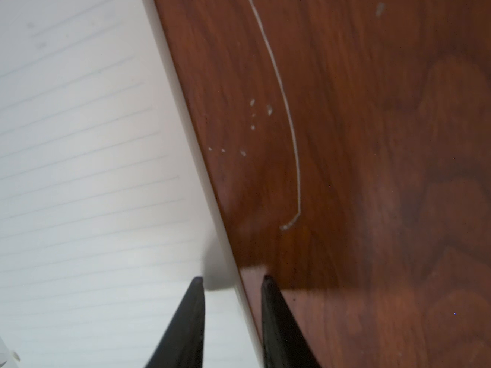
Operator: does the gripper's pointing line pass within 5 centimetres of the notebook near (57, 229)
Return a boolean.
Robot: False
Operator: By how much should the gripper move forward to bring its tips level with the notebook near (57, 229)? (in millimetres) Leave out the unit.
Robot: 22
